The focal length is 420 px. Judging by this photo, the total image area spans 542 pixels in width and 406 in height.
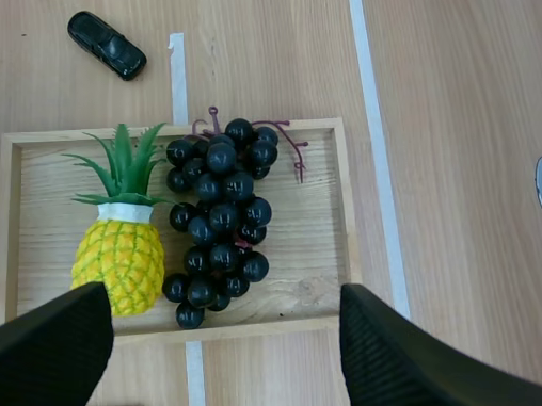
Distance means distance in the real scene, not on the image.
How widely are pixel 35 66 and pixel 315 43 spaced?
23.9 centimetres

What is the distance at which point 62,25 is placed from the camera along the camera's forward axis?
0.35 m

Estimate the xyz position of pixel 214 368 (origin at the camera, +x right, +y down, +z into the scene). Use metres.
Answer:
(-0.042, 0.124, 0.315)

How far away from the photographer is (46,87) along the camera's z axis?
1.110 ft

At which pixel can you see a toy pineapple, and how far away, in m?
(121, 263), 0.259 m

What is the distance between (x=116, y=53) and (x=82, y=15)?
0.04 meters

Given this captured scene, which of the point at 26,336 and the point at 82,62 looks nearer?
the point at 26,336

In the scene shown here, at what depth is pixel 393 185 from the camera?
1.140ft

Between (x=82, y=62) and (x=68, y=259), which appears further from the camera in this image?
(x=82, y=62)

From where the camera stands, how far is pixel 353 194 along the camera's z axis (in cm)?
34.4

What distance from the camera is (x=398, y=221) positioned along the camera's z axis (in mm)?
343

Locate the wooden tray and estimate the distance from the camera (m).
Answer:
(317, 248), 0.327 m

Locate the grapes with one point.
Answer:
(218,216)

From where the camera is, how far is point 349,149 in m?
0.35

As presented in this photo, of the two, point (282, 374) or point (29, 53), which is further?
point (29, 53)

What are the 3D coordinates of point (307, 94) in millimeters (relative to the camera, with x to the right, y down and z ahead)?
(32, -94, 354)

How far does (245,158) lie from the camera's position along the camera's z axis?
11.81 inches

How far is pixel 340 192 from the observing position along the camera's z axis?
32.2 cm

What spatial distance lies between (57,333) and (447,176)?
0.33 m

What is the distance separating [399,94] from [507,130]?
0.10 meters
